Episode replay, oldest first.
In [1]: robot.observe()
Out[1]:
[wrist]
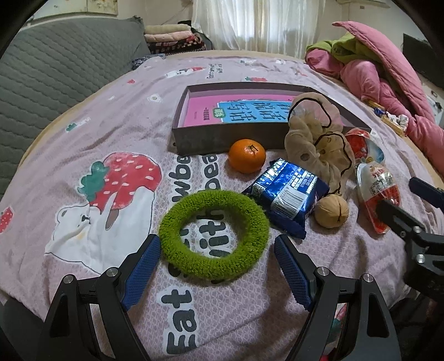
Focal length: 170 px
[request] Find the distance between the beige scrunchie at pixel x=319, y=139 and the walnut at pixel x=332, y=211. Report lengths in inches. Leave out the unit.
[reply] 3.3
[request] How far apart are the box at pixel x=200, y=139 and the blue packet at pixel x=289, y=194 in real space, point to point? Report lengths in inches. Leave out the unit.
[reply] 4.4
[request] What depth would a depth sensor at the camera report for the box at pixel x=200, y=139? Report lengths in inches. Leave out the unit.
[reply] 7.3
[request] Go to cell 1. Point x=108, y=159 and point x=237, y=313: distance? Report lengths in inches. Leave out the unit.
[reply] 8.7
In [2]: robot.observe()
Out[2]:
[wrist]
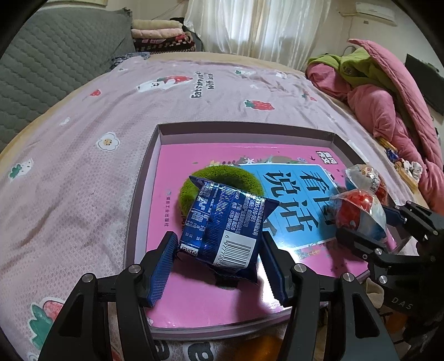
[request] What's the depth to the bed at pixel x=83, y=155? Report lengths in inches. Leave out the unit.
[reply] 7.1
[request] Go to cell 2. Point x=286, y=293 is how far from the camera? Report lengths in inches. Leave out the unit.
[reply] 2.4
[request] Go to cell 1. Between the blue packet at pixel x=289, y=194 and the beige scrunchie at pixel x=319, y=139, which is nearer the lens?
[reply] blue packet
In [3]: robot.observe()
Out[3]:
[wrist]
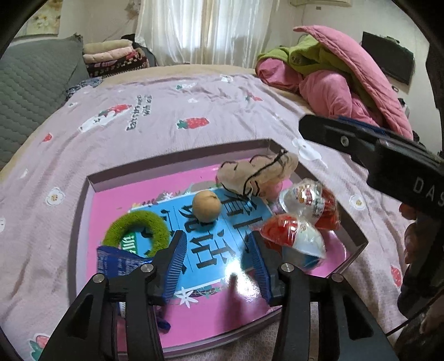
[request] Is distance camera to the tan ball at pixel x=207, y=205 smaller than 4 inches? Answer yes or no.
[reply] no
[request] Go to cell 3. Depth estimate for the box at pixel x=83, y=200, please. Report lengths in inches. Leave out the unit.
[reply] 6.7
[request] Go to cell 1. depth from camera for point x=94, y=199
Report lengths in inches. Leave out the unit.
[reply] 6.2
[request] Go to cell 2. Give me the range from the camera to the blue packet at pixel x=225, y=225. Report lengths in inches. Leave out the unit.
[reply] 4.0
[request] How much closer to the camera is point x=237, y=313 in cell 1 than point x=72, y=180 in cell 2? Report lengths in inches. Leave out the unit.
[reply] 2.4
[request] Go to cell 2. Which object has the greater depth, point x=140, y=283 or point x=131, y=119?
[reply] point x=131, y=119
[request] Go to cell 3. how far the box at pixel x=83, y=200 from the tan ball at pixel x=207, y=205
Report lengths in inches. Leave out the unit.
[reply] 6.5
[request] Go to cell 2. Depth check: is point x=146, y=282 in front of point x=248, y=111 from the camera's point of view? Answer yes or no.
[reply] yes
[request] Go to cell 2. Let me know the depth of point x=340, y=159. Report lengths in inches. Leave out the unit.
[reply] 9.5
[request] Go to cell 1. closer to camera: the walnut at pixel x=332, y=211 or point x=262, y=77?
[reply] walnut at pixel x=332, y=211
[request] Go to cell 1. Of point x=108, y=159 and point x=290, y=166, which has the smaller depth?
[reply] point x=290, y=166
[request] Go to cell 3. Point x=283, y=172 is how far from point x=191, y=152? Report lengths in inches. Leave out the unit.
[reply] 5.5
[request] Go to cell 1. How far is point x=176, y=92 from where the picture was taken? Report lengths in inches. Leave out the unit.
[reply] 14.2
